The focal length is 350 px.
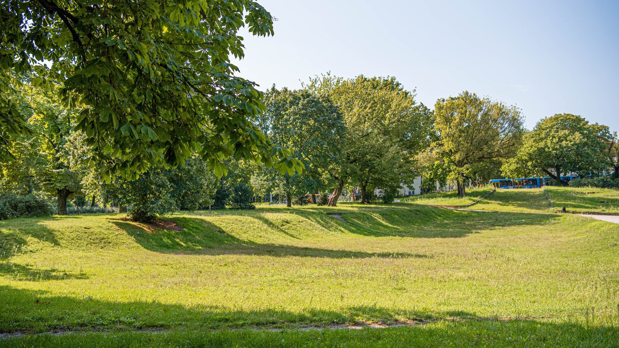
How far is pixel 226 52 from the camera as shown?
6108 millimetres

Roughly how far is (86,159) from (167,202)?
542 inches

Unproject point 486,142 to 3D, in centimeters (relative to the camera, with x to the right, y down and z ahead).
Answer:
(2309, -415, 4606)

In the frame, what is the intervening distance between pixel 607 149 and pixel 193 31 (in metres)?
76.2

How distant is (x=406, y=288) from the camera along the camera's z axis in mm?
10164

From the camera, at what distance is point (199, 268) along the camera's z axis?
13.0 metres

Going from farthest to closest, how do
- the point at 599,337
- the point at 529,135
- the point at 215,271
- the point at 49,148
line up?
the point at 529,135 → the point at 49,148 → the point at 215,271 → the point at 599,337

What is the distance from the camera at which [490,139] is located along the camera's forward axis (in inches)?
1801

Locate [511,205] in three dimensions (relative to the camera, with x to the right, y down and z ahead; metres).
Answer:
(26.19, 4.04, 45.79)

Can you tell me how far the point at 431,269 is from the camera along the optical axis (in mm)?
12979

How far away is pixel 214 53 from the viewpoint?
18.2ft

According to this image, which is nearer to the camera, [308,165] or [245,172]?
[308,165]

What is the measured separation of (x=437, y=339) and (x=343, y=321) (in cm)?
194

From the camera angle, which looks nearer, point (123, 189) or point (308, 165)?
point (123, 189)

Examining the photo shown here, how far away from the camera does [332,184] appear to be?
108ft

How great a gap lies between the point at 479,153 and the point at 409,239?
94.9 feet

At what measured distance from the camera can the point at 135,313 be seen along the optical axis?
6.93 metres

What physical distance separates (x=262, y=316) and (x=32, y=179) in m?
24.1

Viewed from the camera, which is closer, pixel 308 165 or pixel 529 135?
pixel 308 165

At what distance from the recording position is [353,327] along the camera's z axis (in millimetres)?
6509

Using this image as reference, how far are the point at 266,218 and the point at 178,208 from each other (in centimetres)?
718

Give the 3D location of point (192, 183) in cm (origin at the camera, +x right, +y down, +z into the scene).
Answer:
(-676, 57, 2033)

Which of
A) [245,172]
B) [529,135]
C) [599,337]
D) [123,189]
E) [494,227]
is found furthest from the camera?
[529,135]
